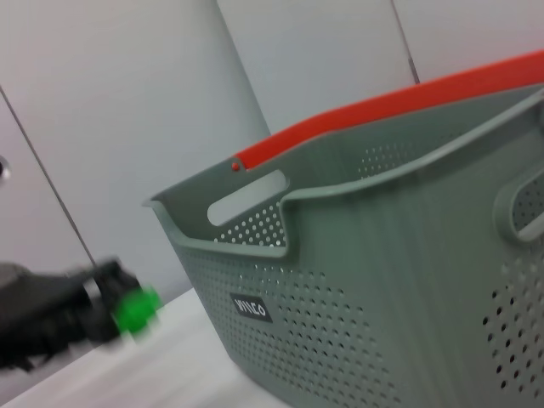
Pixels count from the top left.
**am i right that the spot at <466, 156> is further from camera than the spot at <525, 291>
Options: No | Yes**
No

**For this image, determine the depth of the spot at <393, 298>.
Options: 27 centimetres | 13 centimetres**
27 centimetres

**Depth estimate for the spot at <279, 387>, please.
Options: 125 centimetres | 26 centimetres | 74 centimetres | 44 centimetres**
44 centimetres

